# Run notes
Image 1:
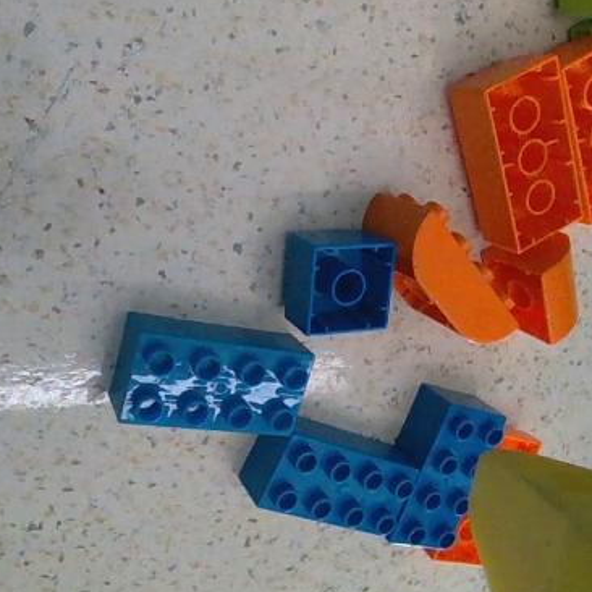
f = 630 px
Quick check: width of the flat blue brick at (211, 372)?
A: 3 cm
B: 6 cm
A
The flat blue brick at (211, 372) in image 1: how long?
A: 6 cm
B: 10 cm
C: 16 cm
A
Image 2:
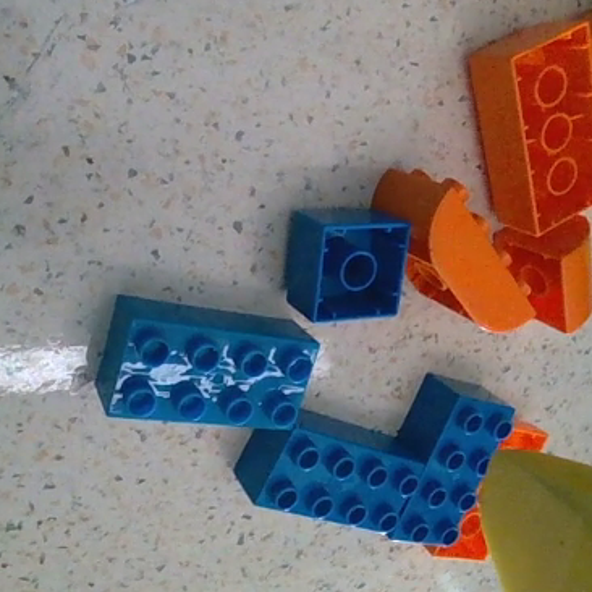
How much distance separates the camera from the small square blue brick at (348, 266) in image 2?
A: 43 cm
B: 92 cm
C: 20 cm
C
